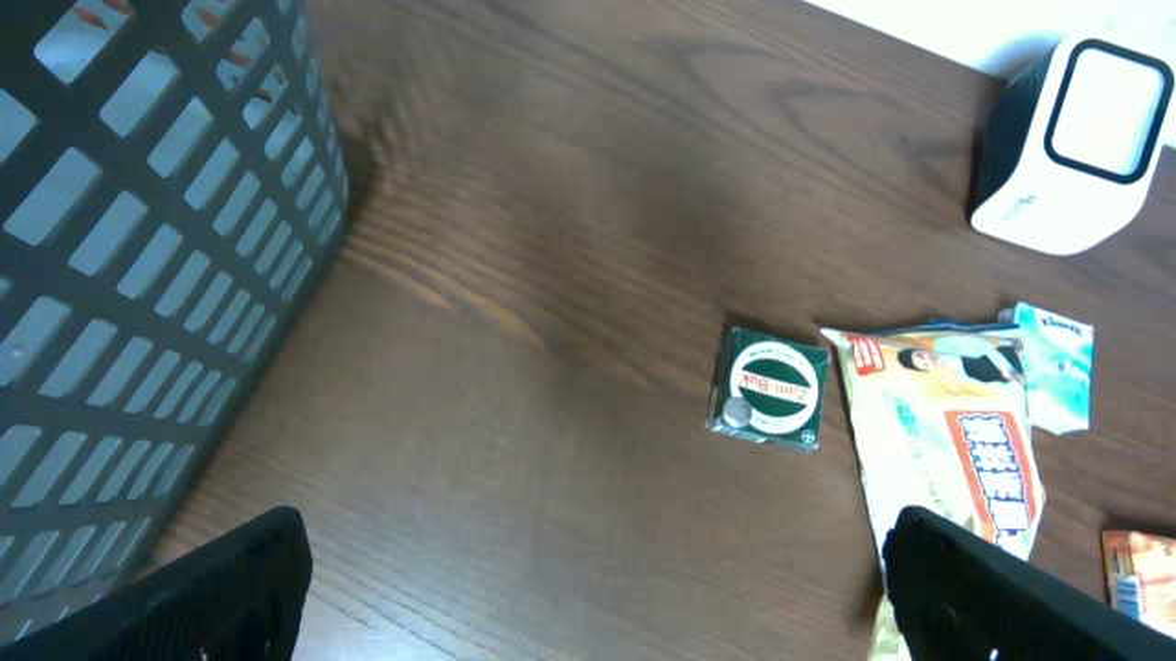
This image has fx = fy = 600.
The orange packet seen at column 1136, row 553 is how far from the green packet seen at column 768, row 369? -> The 3D distance between the green packet seen at column 768, row 369 and the orange packet seen at column 1136, row 553 comes to 259mm.
